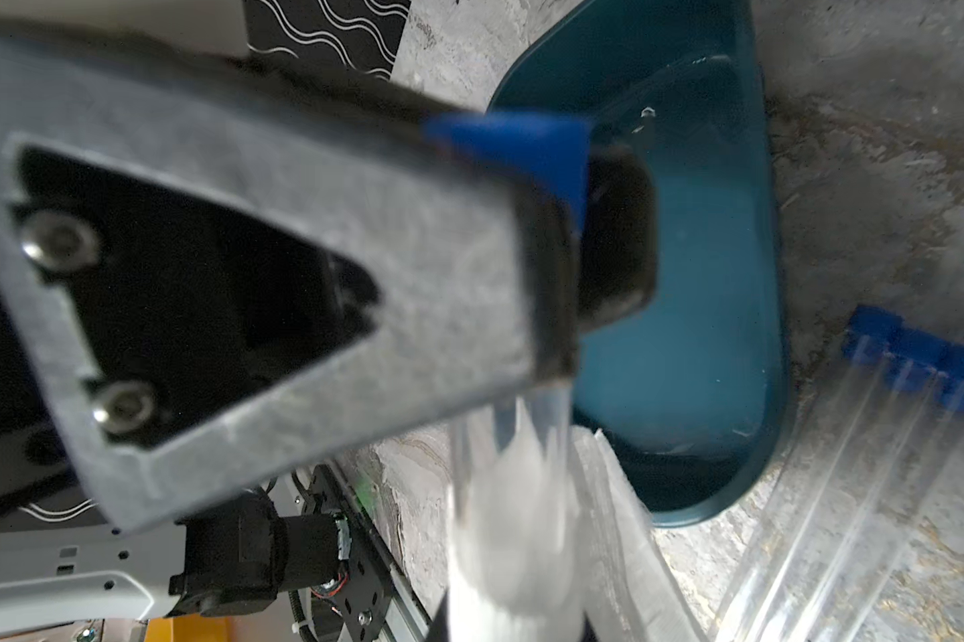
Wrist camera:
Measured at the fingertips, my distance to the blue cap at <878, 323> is 17.0 cm.
